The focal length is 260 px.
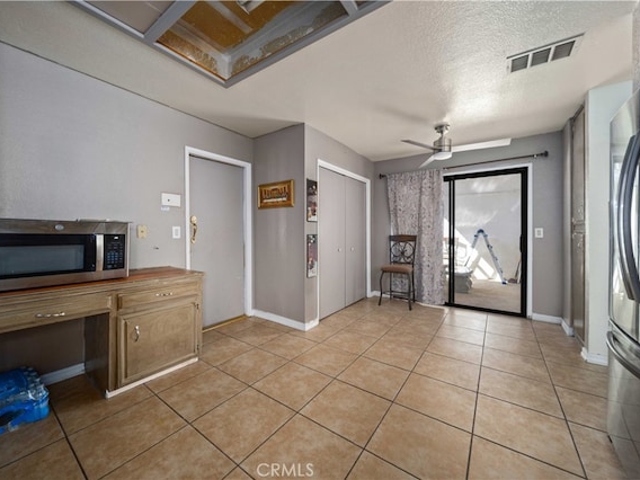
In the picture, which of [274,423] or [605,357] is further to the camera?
[605,357]

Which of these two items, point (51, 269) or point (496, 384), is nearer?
point (51, 269)

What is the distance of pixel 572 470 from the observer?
130 centimetres

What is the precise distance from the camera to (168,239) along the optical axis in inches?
102

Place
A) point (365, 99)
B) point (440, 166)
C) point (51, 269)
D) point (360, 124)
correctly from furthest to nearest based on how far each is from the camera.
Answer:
1. point (440, 166)
2. point (360, 124)
3. point (365, 99)
4. point (51, 269)

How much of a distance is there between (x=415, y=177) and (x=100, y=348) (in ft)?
14.4

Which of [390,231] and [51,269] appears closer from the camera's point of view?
[51,269]

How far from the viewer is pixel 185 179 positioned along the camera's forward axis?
107 inches

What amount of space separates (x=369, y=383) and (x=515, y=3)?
261 centimetres

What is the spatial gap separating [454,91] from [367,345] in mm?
2572

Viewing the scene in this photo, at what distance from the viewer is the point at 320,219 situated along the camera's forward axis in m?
3.41

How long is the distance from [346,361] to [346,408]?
24.9 inches

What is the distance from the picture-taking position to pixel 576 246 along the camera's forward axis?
9.14 feet

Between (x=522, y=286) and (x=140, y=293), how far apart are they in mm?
4480

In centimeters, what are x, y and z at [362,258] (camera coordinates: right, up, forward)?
(73, -33, 450)

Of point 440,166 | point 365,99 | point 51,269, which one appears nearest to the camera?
point 51,269

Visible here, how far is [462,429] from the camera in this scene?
1559 millimetres

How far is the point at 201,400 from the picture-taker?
1.77 meters

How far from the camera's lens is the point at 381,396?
1.87 meters

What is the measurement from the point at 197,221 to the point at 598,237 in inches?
155

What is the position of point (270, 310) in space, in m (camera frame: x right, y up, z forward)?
(-0.66, -0.93, 3.36)

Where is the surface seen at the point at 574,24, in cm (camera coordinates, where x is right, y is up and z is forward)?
(156, 133, 163)

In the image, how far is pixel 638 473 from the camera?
3.70ft
